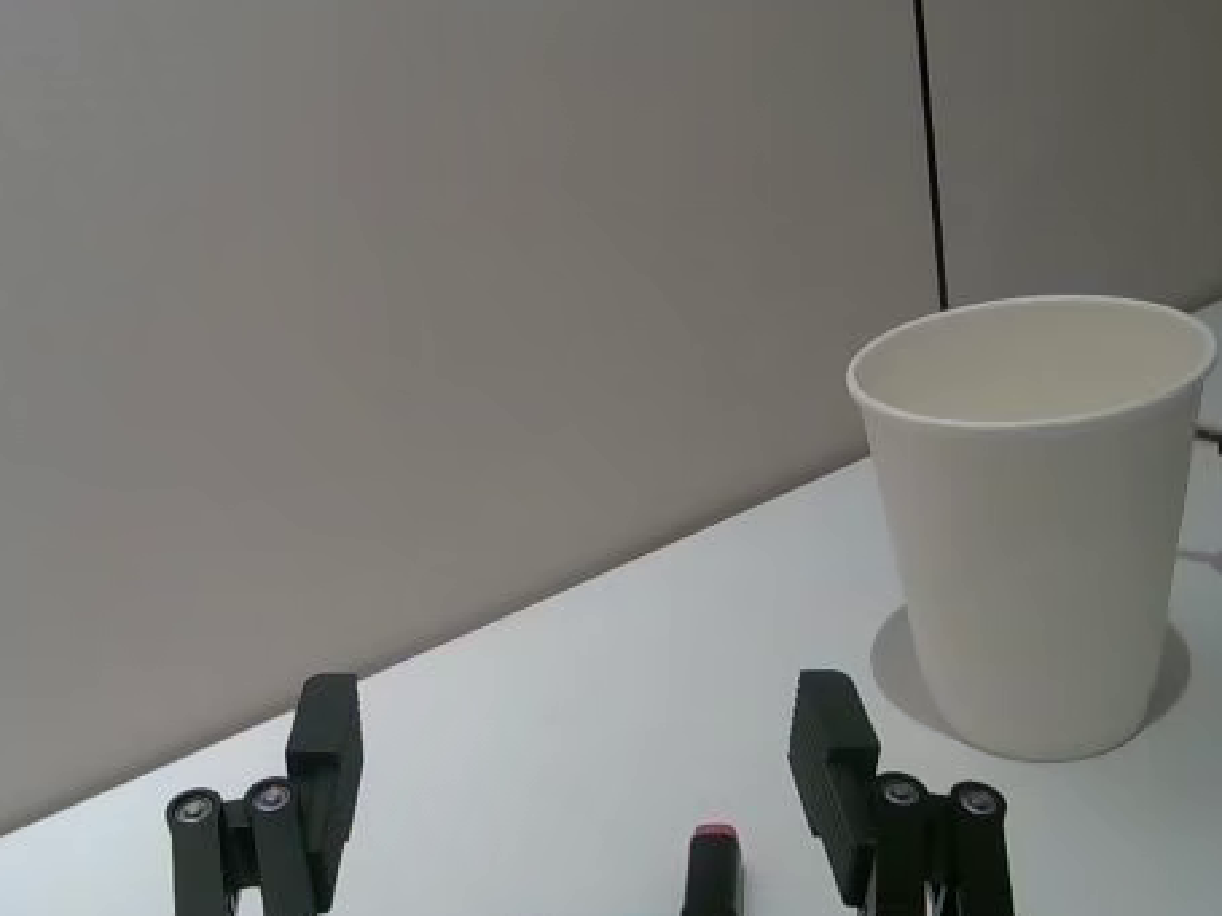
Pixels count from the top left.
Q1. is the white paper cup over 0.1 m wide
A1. No.

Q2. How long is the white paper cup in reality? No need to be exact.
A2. Roughly 0.13 m.

